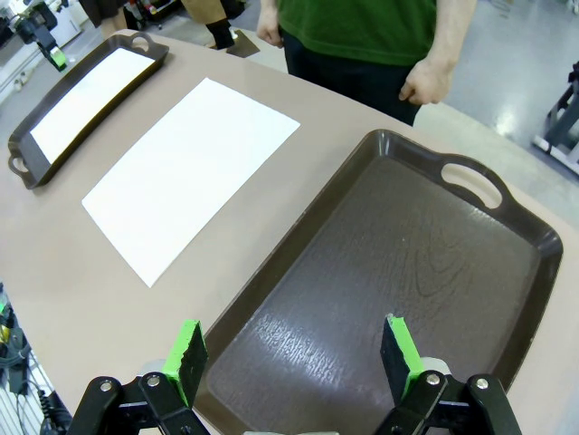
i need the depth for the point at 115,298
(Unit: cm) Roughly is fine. The depth is 37cm.
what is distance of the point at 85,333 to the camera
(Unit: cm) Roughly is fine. Estimated at 36cm.
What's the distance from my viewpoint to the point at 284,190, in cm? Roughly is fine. Somewhere near 40cm.
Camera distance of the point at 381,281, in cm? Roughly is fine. It's about 33cm away.
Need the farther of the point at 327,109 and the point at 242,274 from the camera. The point at 327,109 is further.
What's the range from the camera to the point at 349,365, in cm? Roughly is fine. It's 30cm away.
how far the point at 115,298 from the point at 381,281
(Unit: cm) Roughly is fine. Estimated: 33cm.
